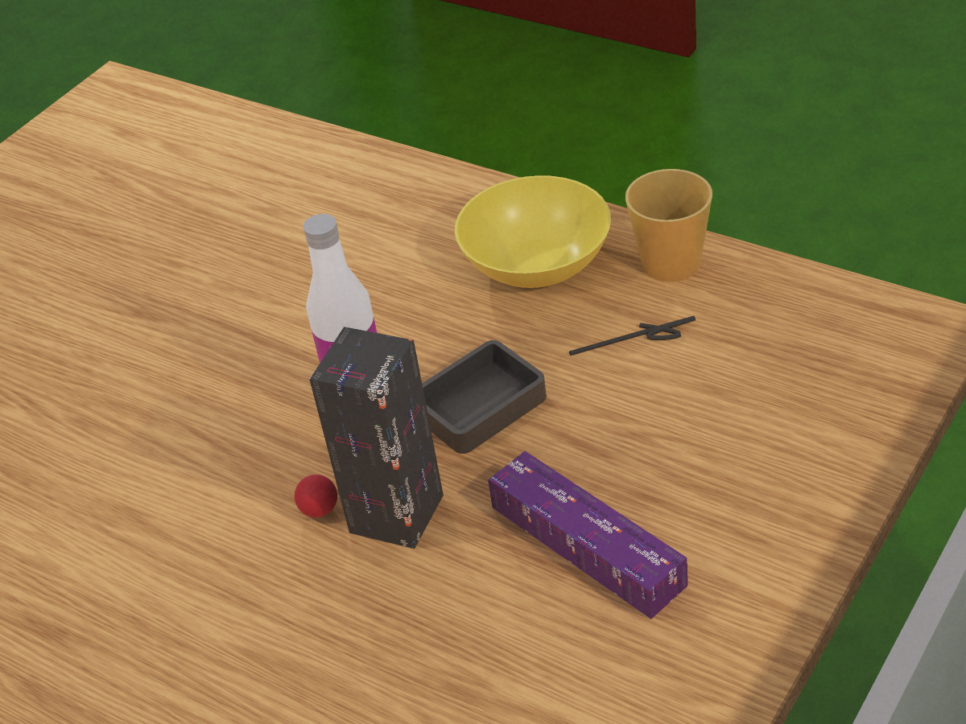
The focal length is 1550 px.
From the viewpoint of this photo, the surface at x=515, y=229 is 1.7 m away.
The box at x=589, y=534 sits 1.3 m from the camera.
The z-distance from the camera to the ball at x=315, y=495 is 1.4 m.
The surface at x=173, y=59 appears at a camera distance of 3.3 m.
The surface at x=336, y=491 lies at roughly 1.4 m from the camera.
